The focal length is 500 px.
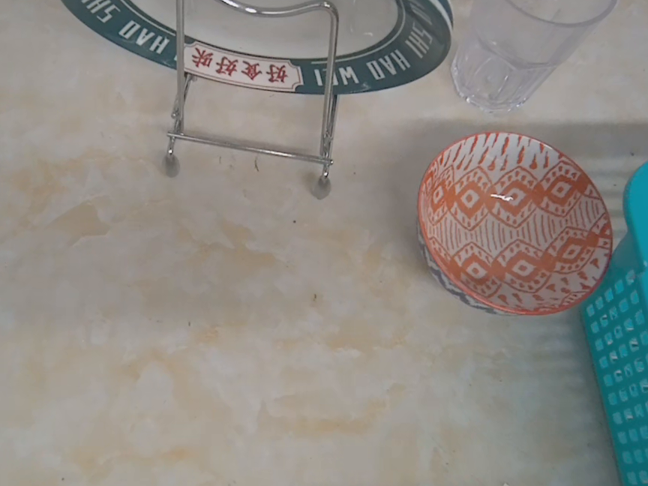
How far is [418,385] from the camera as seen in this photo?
1.088 feet

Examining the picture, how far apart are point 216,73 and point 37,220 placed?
160 mm

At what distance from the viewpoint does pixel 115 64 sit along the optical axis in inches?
15.40

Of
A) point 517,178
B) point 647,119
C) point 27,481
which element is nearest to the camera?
point 27,481

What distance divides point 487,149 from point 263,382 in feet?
0.666

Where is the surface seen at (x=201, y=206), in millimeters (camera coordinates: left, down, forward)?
(89, -24, 355)

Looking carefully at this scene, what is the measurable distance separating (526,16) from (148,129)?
0.262 meters

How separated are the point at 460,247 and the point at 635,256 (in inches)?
3.93

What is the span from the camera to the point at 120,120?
0.372 meters

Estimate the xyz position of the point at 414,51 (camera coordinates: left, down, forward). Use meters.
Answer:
(-0.045, -0.094, 0.284)

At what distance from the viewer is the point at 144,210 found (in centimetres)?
34.6

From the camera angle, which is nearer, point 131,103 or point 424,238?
point 424,238

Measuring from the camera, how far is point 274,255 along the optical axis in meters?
0.349

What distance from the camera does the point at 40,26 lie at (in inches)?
15.52

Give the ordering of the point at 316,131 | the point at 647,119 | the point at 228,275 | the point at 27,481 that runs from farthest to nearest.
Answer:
the point at 647,119, the point at 316,131, the point at 228,275, the point at 27,481

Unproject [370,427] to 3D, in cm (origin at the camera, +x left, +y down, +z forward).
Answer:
(-2.7, 10.7, 31.6)

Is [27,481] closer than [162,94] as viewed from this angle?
Yes

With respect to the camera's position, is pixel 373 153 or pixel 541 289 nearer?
pixel 541 289

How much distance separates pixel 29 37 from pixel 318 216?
0.276 meters

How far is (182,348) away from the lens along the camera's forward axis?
31.3 centimetres

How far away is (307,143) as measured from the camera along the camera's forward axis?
38.8 centimetres

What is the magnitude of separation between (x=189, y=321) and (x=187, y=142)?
0.132 m

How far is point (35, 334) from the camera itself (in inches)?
11.77
